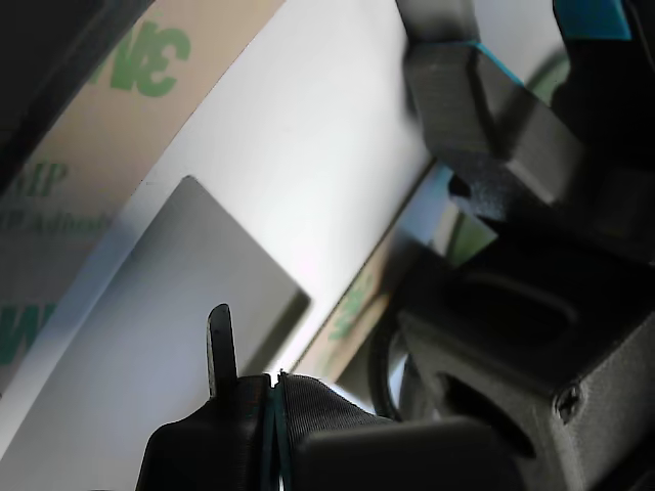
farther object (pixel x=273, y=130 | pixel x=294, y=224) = Pixel x=294, y=224.
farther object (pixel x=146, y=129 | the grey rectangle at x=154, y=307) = The grey rectangle at x=154, y=307.
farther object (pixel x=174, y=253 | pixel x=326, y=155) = Pixel x=326, y=155.
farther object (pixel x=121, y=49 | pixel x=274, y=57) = Pixel x=274, y=57.
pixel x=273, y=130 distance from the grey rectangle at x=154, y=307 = 4.5 centimetres.
